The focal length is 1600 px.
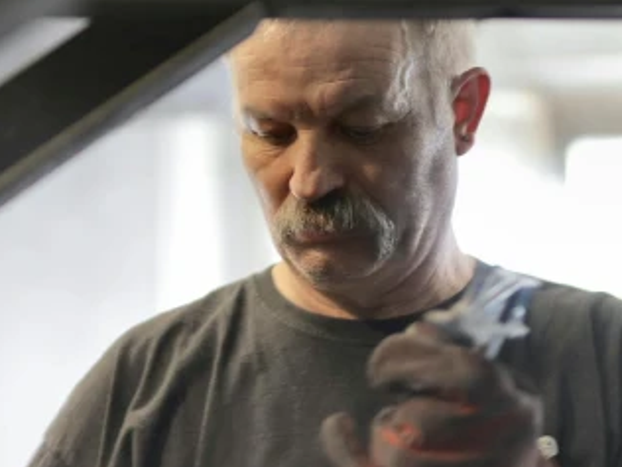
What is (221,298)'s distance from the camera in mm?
1293

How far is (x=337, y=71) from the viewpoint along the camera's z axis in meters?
1.17

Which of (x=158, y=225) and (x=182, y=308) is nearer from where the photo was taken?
(x=182, y=308)

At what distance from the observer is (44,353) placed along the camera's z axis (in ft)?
7.11

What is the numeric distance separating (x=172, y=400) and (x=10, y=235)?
115cm

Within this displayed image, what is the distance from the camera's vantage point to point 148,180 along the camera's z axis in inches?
93.1

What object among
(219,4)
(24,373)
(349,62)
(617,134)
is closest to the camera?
(219,4)

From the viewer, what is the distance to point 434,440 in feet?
3.29

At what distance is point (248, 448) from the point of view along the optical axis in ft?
3.94

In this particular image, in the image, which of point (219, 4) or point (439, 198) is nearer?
point (219, 4)

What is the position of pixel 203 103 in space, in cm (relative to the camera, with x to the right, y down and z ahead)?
(-16, -19, 239)

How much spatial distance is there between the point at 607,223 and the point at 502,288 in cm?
26

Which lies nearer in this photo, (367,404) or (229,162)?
(367,404)

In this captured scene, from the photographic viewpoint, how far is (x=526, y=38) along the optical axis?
1.55 meters

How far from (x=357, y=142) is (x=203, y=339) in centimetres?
20

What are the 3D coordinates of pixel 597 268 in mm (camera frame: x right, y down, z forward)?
(256, 32, 1433)

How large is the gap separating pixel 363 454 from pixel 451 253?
0.24 m

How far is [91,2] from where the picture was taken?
0.87 meters

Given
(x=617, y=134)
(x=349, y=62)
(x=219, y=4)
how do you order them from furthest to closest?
(x=617, y=134) → (x=349, y=62) → (x=219, y=4)

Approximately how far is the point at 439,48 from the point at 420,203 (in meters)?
0.12

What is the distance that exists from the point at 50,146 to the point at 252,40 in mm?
329

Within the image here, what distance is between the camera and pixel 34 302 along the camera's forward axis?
2.21 meters

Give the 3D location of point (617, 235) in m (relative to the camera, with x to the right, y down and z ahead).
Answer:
(0.28, 0.00, 1.45)
